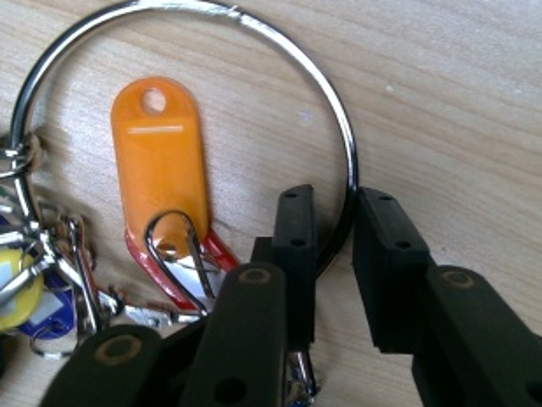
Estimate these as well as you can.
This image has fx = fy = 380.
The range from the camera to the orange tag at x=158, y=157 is 0.102 meters.
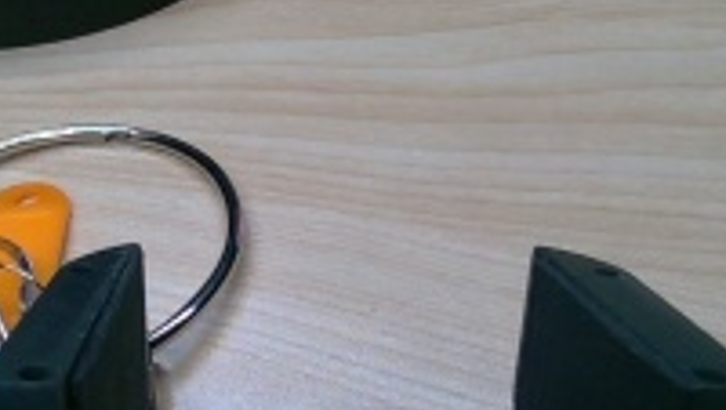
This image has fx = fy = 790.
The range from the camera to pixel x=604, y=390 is 0.084 meters.
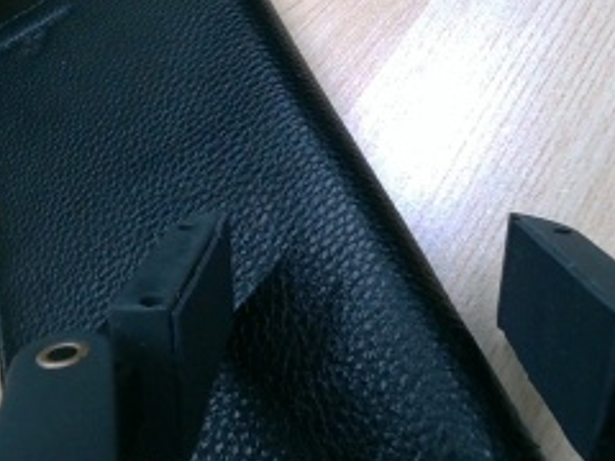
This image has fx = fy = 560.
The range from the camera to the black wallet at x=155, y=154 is 0.131 meters.
